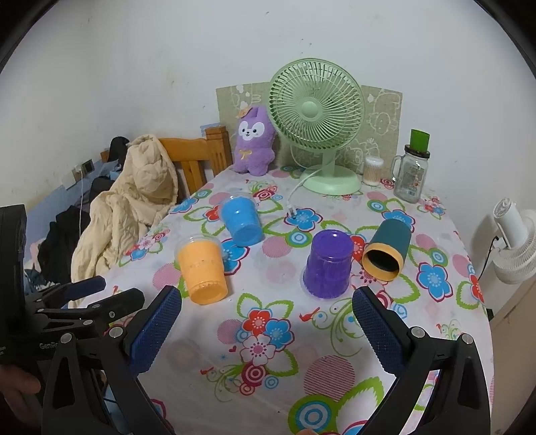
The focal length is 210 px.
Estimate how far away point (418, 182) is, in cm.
40.1
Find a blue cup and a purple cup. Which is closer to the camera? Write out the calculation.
Blue cup: at (242, 220), depth ≈ 34.2 cm
Purple cup: at (329, 265), depth ≈ 23.0 cm
Compare the depths: 23.0 < 34.2
Closer to the camera: purple cup
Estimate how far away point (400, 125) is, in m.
0.453
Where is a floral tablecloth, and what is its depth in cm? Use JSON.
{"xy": [268, 335], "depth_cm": 23.2}
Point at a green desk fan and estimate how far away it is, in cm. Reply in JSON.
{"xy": [316, 122], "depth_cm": 36.8}
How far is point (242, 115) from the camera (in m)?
0.579
